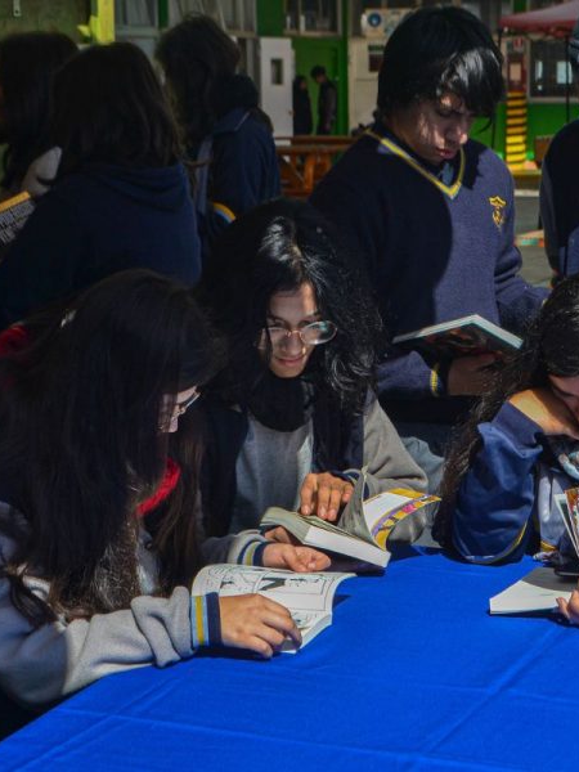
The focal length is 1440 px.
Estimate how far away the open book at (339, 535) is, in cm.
258.6
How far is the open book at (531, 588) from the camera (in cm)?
241.4
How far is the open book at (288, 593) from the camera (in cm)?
234.0
